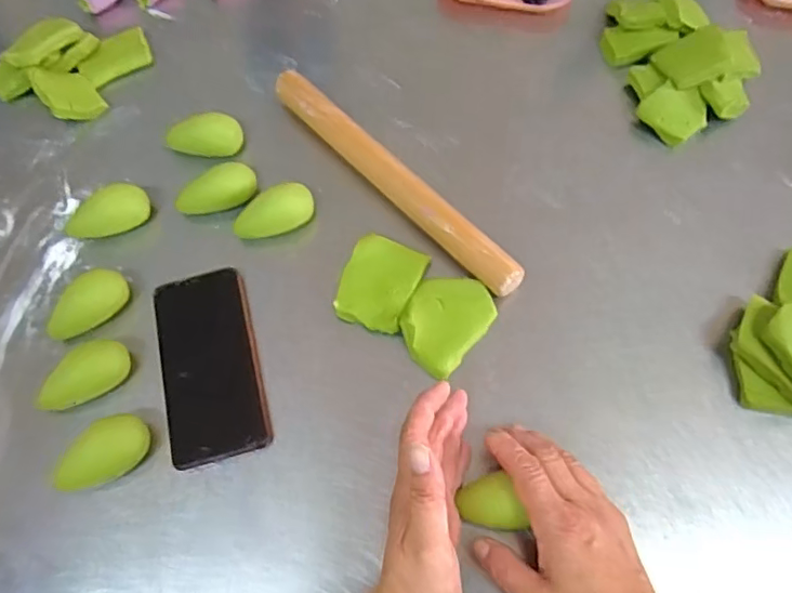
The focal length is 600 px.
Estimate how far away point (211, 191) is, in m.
0.52
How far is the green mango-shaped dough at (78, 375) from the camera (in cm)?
47.1
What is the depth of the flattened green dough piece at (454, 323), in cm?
47.6
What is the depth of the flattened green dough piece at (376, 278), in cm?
49.8
